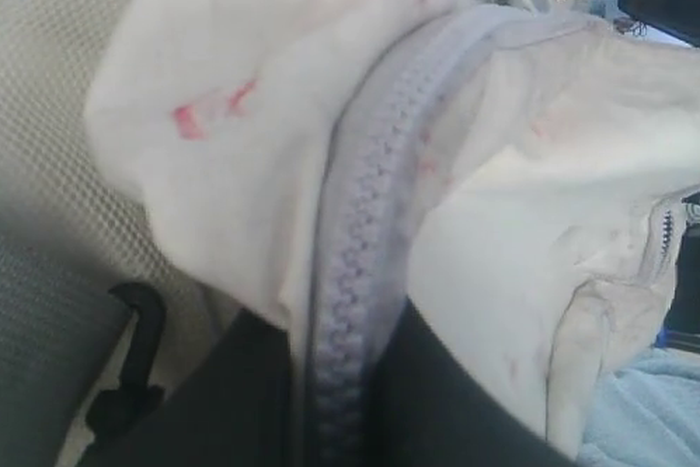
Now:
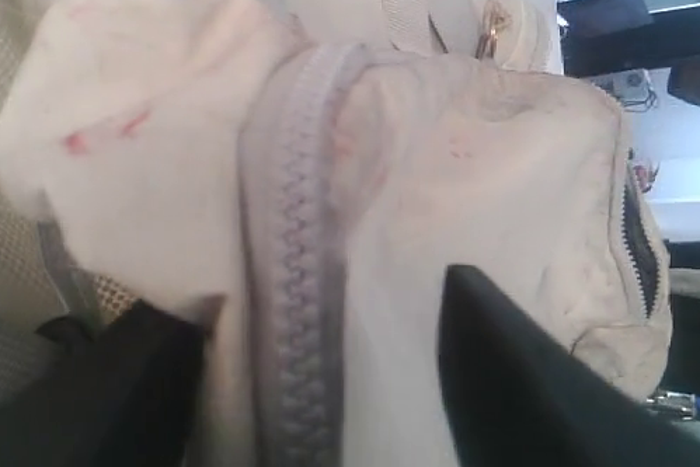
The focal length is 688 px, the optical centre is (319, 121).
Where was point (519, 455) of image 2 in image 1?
on the gripper
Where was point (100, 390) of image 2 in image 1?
on the gripper
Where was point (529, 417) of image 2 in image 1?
on the gripper
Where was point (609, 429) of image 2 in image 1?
on the gripper
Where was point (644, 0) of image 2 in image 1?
out of view
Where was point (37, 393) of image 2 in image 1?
on the gripper
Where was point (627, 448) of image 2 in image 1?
on the gripper
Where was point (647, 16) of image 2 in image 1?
out of view
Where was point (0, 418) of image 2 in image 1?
on the gripper
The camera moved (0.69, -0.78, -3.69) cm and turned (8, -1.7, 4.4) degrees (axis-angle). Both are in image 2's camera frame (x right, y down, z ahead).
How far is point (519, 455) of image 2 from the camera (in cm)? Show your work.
Match in image 1: it moves with the camera, so can't triangulate
Estimated depth ≈ 8.3 cm
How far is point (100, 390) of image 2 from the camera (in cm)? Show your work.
Match in image 1: it moves with the camera, so can't triangulate
Estimated depth ≈ 7.6 cm
